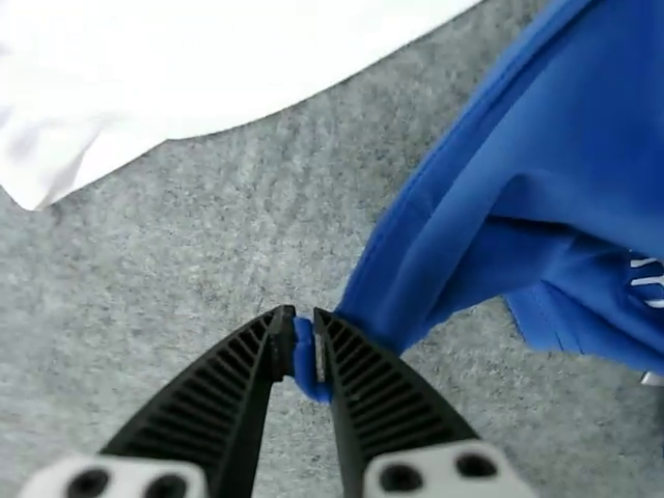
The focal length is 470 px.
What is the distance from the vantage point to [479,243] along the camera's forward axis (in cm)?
15.3

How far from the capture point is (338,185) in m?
0.162

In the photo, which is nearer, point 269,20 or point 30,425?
point 269,20

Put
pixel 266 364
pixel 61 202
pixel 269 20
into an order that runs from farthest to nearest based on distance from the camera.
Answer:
pixel 61 202 > pixel 269 20 > pixel 266 364

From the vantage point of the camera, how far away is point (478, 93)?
0.141 metres

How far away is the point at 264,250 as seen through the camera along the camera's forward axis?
172 millimetres

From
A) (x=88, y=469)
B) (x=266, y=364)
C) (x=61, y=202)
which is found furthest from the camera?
(x=61, y=202)

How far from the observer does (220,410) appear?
9.1 centimetres

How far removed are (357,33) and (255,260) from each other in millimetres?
84

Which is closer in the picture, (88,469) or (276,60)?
(88,469)

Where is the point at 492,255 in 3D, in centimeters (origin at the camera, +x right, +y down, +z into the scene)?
(5.6, 0.4, 15.4)

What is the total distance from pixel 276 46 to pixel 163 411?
10.6 centimetres

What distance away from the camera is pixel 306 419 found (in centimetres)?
20.2

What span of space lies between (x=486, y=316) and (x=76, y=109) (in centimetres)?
16.2

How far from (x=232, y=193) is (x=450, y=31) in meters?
0.086

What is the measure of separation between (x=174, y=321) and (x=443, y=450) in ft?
0.433

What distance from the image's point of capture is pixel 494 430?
0.692 feet

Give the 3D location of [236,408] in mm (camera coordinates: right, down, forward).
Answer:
(-16, 32, 92)

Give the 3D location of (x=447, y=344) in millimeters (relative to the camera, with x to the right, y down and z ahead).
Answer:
(52, 41, 192)

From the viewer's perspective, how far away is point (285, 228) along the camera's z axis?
168 millimetres

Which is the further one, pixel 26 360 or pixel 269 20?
pixel 26 360

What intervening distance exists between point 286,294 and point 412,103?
82 mm

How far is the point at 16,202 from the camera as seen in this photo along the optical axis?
0.163 m
